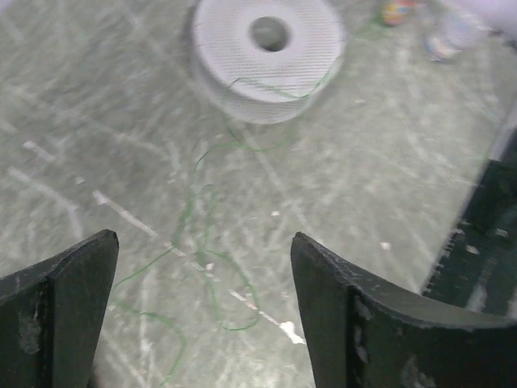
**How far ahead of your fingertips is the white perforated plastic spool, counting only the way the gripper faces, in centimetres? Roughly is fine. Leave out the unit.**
31

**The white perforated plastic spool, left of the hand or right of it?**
right

